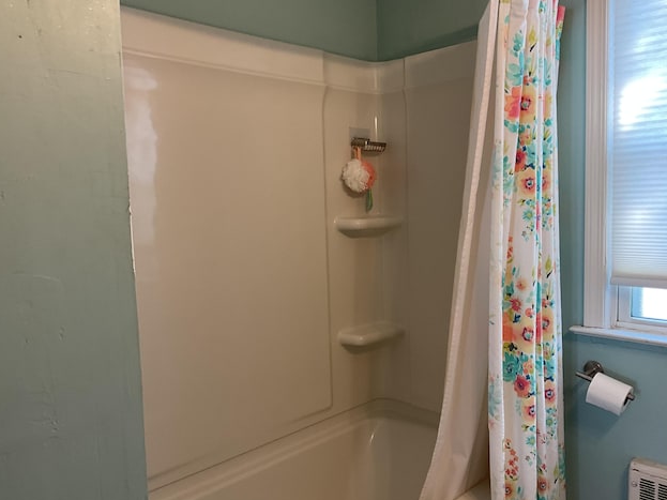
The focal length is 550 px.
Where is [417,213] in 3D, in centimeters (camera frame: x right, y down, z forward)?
(34, -15, 222)

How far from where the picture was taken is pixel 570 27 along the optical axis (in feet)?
5.43

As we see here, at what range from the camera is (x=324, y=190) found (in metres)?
2.11

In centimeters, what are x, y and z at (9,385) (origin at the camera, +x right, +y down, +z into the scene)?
(-41, 17, 70)

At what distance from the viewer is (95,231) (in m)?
0.76

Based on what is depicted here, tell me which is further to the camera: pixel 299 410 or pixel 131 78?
pixel 299 410

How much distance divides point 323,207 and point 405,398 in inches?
34.5

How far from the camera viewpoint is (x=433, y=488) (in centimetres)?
157

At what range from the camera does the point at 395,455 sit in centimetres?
225

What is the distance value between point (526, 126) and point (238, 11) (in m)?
1.02

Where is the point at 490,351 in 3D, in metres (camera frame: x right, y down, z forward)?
(0.41, 0.26, 1.43)

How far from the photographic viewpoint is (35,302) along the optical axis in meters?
0.72

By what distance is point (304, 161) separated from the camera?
2028 millimetres

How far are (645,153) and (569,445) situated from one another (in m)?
0.93

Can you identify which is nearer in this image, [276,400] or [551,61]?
[551,61]

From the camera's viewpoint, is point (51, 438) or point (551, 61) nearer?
point (51, 438)

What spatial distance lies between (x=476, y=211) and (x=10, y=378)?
3.82 ft

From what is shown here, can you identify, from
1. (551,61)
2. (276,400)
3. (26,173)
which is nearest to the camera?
(26,173)

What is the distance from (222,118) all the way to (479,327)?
40.6 inches

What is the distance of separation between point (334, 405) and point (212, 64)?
1349 mm

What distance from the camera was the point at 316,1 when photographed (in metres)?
2.07

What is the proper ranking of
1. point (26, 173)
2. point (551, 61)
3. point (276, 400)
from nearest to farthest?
point (26, 173) → point (551, 61) → point (276, 400)

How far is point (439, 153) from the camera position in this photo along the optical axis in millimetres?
2118
